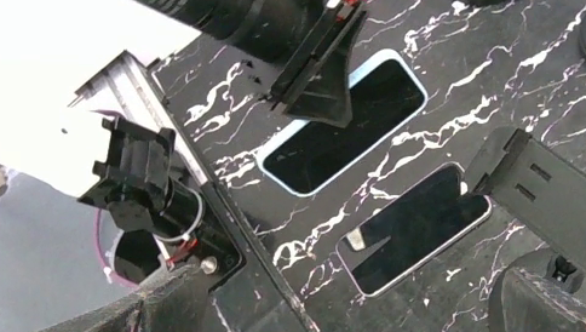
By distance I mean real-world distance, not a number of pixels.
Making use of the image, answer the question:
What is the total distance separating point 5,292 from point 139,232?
203 mm

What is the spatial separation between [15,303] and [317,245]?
0.401 m

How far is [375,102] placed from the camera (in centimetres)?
58.8

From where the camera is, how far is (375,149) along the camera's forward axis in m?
0.558

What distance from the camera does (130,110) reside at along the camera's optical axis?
76.7cm

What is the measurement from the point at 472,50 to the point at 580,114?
14.2 cm

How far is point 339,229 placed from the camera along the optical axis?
0.530m

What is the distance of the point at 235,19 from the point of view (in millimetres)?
330

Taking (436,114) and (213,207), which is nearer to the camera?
(436,114)

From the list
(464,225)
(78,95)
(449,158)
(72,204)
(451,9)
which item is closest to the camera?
(464,225)

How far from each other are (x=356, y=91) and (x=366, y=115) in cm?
3.8

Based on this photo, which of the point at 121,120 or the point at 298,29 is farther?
the point at 121,120

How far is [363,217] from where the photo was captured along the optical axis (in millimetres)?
524

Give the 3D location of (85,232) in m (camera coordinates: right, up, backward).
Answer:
(-0.253, -0.083, -0.691)

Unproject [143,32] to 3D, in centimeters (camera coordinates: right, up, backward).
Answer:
(-21.2, 19.2, -82.6)

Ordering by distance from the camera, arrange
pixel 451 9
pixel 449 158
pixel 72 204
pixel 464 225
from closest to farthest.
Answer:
pixel 464 225 < pixel 449 158 < pixel 451 9 < pixel 72 204

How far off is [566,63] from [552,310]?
19.03 inches

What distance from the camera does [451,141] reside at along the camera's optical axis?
0.521 metres

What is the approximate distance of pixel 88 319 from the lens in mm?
106

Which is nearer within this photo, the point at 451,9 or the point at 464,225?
the point at 464,225

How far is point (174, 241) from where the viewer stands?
0.593 m

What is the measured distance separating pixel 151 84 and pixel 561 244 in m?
0.686

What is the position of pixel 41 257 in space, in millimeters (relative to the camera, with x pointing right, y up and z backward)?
(-310, -116, -705)
